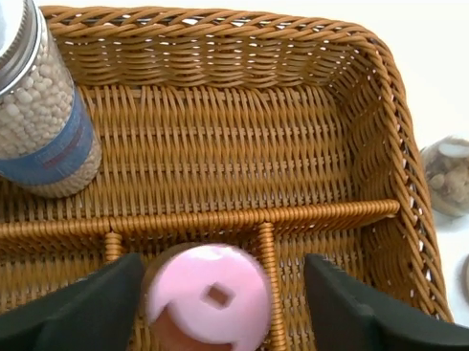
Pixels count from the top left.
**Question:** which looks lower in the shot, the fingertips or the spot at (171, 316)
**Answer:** The spot at (171, 316).

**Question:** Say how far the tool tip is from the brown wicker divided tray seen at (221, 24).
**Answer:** About 15.8 cm.

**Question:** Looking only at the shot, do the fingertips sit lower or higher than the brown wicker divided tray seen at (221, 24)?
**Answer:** Lower.

